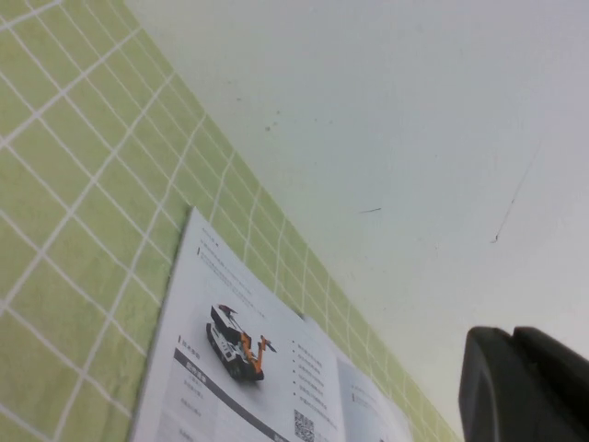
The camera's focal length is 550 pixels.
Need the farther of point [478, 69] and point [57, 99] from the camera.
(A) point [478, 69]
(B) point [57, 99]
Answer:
(A)
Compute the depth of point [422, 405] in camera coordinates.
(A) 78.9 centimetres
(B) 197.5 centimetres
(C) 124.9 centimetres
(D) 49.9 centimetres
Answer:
(A)
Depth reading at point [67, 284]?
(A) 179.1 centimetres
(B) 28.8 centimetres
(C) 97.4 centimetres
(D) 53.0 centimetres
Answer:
(B)
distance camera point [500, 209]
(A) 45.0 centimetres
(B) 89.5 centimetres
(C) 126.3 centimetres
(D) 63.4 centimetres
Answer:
(D)
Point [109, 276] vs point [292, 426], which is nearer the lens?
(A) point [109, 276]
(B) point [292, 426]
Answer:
(A)
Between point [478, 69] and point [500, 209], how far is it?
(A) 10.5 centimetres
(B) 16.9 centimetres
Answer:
(B)
